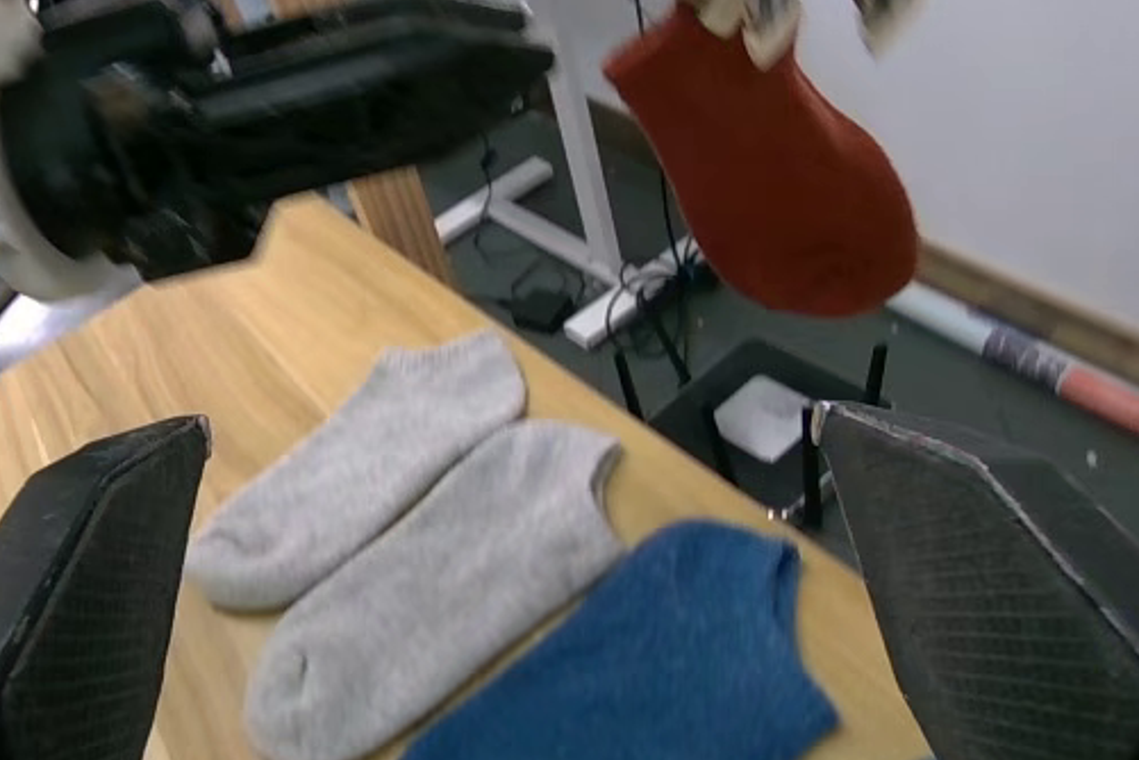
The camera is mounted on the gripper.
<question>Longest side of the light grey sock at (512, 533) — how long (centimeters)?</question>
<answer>about 18.8 cm</answer>
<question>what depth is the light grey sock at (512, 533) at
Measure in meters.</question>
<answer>about 0.369 m</answer>
